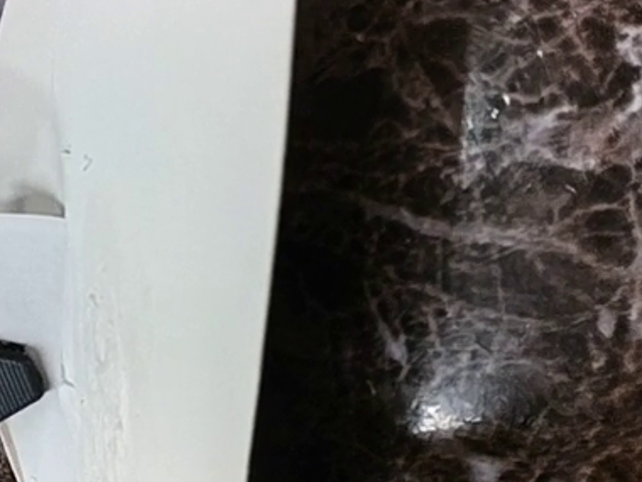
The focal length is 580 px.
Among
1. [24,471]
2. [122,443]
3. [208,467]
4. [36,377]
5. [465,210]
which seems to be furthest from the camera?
[24,471]

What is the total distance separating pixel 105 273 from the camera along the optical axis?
0.123 m

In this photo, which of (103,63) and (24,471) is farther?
(24,471)

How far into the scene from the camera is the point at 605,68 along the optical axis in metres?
0.056

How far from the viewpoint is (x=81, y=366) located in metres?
0.138

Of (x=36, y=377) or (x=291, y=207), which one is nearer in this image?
(x=291, y=207)

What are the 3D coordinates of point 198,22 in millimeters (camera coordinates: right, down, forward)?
(-20, -37, 92)

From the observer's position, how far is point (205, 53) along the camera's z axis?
0.091 meters

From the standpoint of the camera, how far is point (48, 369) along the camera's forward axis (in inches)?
5.89

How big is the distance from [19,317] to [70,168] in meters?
0.048

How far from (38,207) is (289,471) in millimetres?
103

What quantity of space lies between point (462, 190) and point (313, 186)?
2.4cm

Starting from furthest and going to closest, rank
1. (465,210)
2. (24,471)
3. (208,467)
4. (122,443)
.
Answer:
(24,471) > (122,443) > (208,467) > (465,210)

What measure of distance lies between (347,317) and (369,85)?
33 mm

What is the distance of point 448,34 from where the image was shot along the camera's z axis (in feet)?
0.223

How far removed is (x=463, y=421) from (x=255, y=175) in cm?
4.6

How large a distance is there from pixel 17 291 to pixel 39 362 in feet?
0.072

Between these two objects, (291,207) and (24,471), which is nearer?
(291,207)

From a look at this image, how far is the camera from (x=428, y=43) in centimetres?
7.0

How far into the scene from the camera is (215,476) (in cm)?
9.9

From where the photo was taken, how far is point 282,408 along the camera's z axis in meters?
0.095

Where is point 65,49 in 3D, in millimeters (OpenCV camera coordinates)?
(-64, -49, 131)

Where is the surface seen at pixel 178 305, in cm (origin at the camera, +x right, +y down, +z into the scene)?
(-2.6, 1.2, 10.4)
